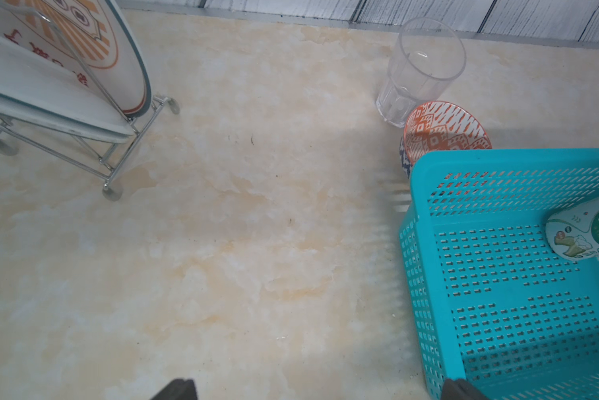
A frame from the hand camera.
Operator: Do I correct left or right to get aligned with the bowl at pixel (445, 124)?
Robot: right
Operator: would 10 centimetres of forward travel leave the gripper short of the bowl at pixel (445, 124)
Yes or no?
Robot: yes
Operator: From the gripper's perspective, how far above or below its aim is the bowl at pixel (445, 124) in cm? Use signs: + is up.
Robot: 4.9
